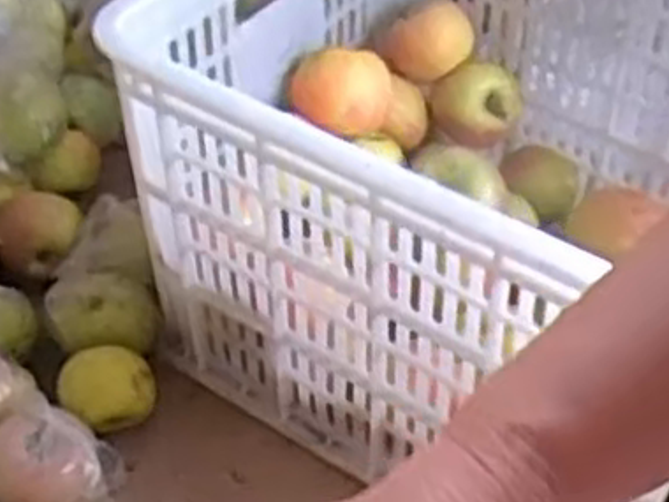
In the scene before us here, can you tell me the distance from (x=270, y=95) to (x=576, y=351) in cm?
62.4

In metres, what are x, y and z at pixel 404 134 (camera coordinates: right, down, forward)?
(0.054, -0.089, 0.925)

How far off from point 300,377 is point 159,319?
0.13 m

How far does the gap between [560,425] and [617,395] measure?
17mm

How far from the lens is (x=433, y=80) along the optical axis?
0.95 m

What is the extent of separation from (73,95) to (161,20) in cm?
32.0

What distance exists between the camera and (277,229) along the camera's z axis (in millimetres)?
740

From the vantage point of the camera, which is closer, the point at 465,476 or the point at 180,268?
the point at 465,476

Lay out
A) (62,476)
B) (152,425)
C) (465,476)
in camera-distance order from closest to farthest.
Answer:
(465,476) < (62,476) < (152,425)

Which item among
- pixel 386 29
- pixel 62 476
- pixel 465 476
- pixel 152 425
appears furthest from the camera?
pixel 386 29

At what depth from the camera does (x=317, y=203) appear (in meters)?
0.71

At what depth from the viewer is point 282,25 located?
2.905ft

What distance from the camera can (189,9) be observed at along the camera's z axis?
78.1cm

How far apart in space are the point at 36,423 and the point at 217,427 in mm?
139

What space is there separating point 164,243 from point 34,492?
7.34 inches

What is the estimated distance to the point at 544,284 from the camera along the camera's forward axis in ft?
2.01

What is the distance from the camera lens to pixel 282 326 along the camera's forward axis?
0.80 metres

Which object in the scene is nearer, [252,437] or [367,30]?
[252,437]

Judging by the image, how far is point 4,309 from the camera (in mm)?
897

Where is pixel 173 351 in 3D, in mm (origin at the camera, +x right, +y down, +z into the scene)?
(-120, 75, 898)

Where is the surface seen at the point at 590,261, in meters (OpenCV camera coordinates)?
(0.126, 0.005, 0.591)

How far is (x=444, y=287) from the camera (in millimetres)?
684

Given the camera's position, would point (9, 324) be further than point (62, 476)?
Yes
